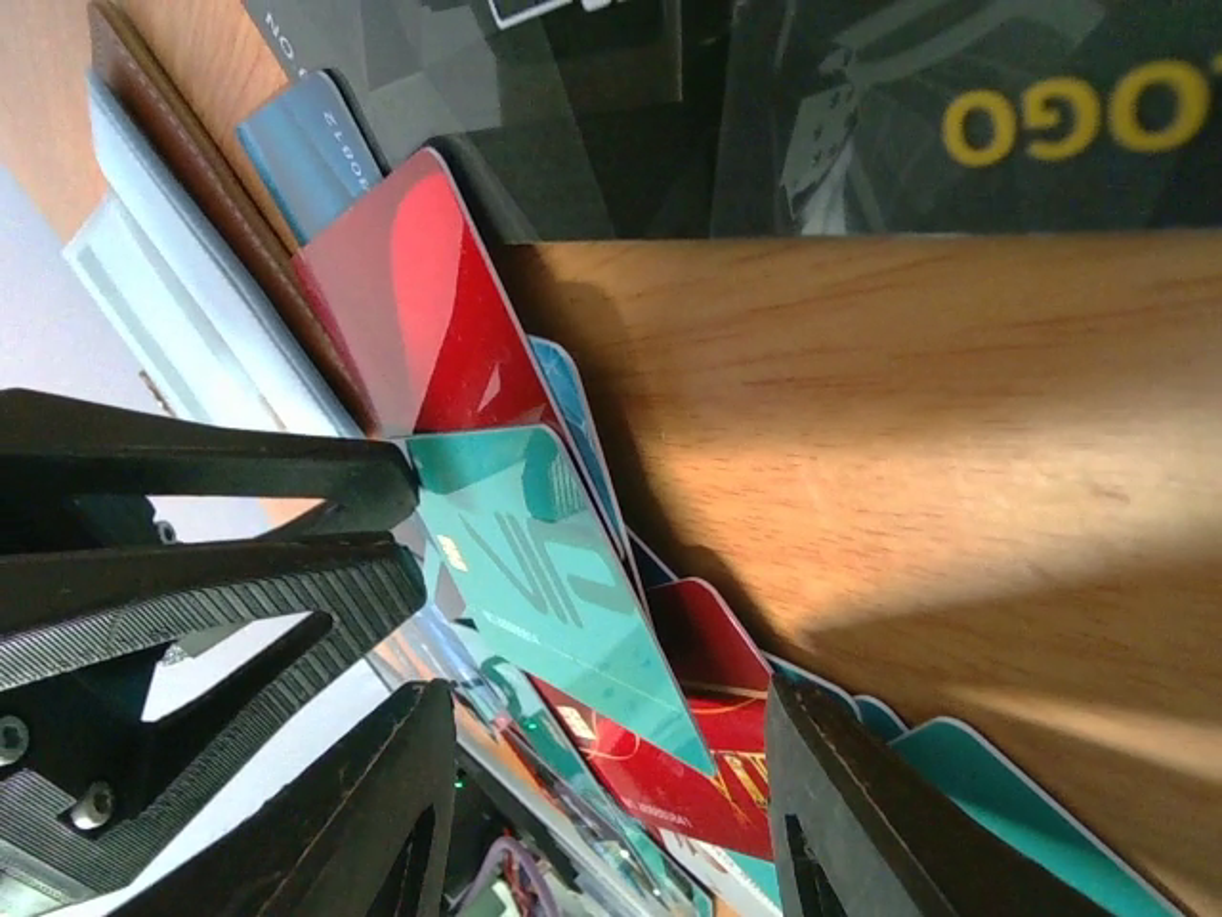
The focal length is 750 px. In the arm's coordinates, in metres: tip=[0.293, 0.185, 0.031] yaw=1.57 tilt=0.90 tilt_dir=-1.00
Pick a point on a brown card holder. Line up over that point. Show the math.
Brown card holder: pixel (125, 62)
Where the gripper would land: (695, 640)
Gap right in the image ≈ -0.156 m
Gap up in the image ≈ 0.028 m
Image right, in the arm's axes = (cos(yaw), sin(yaw)) = (cos(1.57), sin(1.57)) = (0.001, 1.000)
Image up, in the arm's axes = (-sin(yaw), cos(yaw)) = (-1.000, 0.001)
Move = gap right * image right + gap up * image up = -0.156 * (0.001, 1.000) + 0.028 * (-1.000, 0.001) = (-0.028, -0.156) m
Goal = tip + move = (0.293, 0.185) + (-0.028, -0.156) = (0.265, 0.029) m
Length of the move = sqrt((-0.028)^2 + (-0.156)^2) = 0.158 m
Lined up before the move (within 0.02 m)? 0.158 >= 0.02, so no
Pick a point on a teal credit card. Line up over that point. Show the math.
Teal credit card: pixel (510, 520)
Where the gripper would land: (695, 640)
Gap right in the image ≈ -0.036 m
Gap up in the image ≈ -0.005 m, ignoring height (the point only appears above the landing spot because of the viewpoint)
Image right, in the arm's axes = (cos(yaw), sin(yaw)) = (cos(1.57), sin(1.57)) = (0.001, 1.000)
Image up, in the arm's axes = (-sin(yaw), cos(yaw)) = (-1.000, 0.001)
Move = gap right * image right + gap up * image up = -0.036 * (0.001, 1.000) + (-0.005) * (-1.000, 0.001) = (0.005, -0.036) m
Goal = tip + move = (0.293, 0.185) + (0.005, -0.036) = (0.298, 0.149) m
Length of the move = sqrt(0.005^2 + (-0.036)^2) = 0.036 m
Lined up before the move (within 0.02 m)? 0.036 >= 0.02, so no
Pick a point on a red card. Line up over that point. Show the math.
Red card: pixel (401, 281)
Where the gripper would land: (695, 640)
Gap right in the image ≈ -0.058 m
Gap up in the image ≈ 0.028 m
Image right, in the arm's axes = (cos(yaw), sin(yaw)) = (cos(1.57), sin(1.57)) = (0.001, 1.000)
Image up, in the arm's axes = (-sin(yaw), cos(yaw)) = (-1.000, 0.001)
Move = gap right * image right + gap up * image up = -0.058 * (0.001, 1.000) + 0.028 * (-1.000, 0.001) = (-0.028, -0.058) m
Goal = tip + move = (0.293, 0.185) + (-0.028, -0.058) = (0.265, 0.127) m
Length of the move = sqrt((-0.028)^2 + (-0.058)^2) = 0.064 m
Lined up before the move (within 0.02 m)? 0.064 >= 0.02, so no
